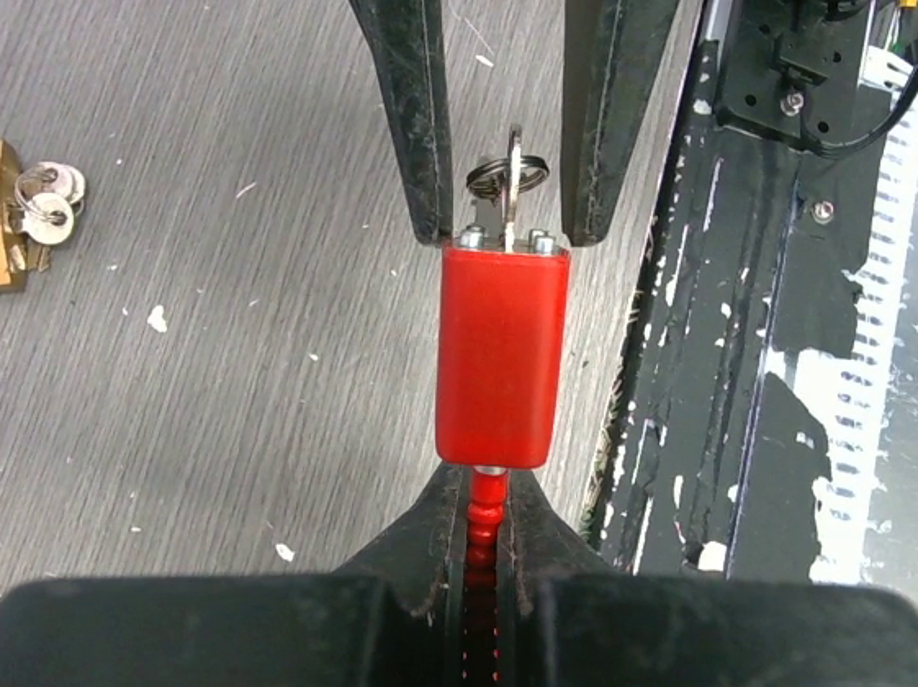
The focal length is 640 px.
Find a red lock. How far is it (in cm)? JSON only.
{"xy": [504, 301], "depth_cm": 8.5}
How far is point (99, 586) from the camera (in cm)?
3.4
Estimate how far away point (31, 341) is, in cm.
24.6
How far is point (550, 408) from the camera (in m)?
0.092
